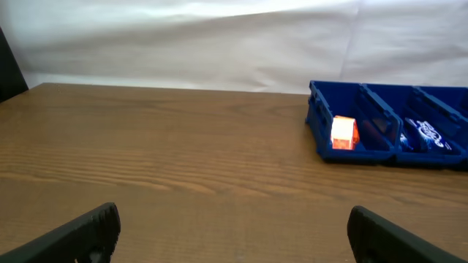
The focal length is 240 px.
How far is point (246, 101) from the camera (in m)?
0.57
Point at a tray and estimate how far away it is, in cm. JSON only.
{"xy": [315, 124], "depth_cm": 42.4}
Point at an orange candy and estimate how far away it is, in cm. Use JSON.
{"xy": [343, 132], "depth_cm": 37.3}
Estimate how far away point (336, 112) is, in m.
0.48
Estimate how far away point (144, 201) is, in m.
0.31
